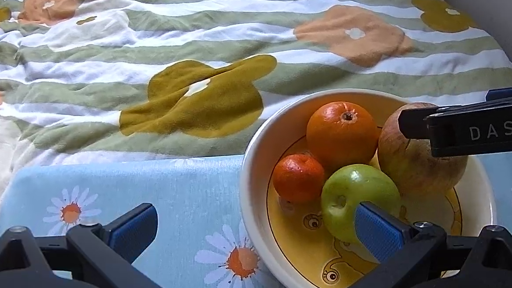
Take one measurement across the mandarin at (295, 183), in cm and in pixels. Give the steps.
Physical size ~ 3.5 cm
Edges: (290, 202), (305, 154)
Size in pixels = sqrt((305 - 290)**2 + (202 - 154)**2) = 50 px
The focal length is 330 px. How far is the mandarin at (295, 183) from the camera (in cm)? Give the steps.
Depth = focal length * physical size / size in pixels = 330 * 3.5 / 50 = 23.1 cm
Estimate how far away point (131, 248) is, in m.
0.12
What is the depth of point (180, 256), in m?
0.22
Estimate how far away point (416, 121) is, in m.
0.19
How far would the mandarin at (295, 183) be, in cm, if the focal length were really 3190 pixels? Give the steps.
Depth = focal length * physical size / size in pixels = 3190 * 3.5 / 50 = 223.3 cm
